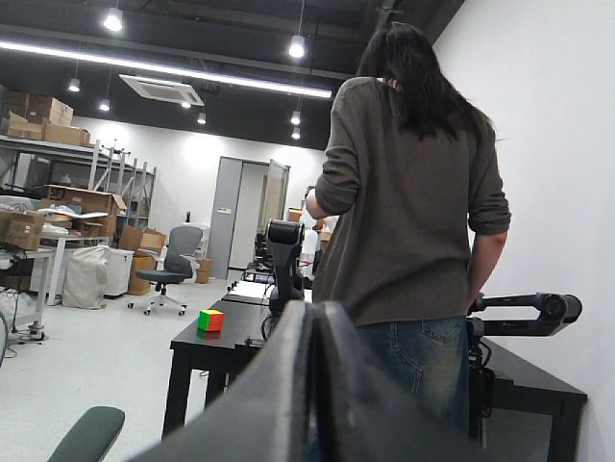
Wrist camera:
Prompt: How much further away from here is the spot at pixel 199,59 than the spot at pixel 85,314, in meters? A rough figure will do.
Response: approximately 1.2m

Prompt: How much further away from here is the spot at pixel 141,158 than the spot at pixel 225,324, in meters? A rough figure will do.
Response: approximately 5.2m

Prompt: How much further away from here is the spot at pixel 156,223 than the spot at pixel 247,57, in meters? A rough figure will do.
Response: approximately 1.3m

Prompt: The spot at pixel 225,324 from the spot at pixel 247,57, distance, in meters? A rough figure will do.
Response: approximately 4.4m

Prompt: What is the distance between the camera and the spot at pixel 370,21, in meters? A rough figure will do.
Response: approximately 4.6m

